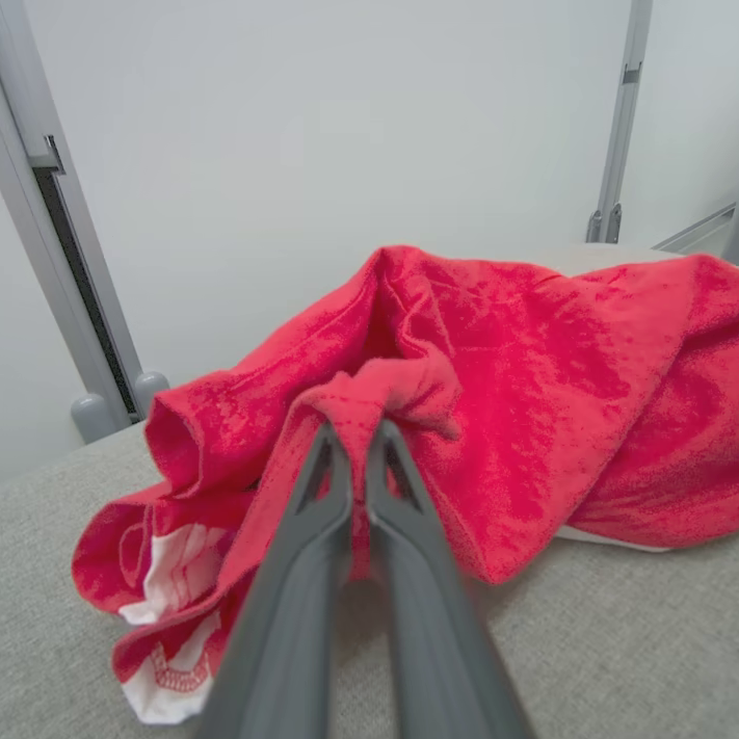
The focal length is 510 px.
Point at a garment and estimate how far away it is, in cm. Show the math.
Pixel: (616, 398)
Endpoints: (395, 247), (508, 577)
Apparent size = √((508 − 395)² + (577 − 247)²) = 349 px
True size ≈ 11.2 cm
Distance from the camera = focal length × true size / apparent size = 510 × 11.2 / 349 = 16.4 cm
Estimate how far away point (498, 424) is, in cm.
18.3
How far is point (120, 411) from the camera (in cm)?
62.7
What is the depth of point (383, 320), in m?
0.171
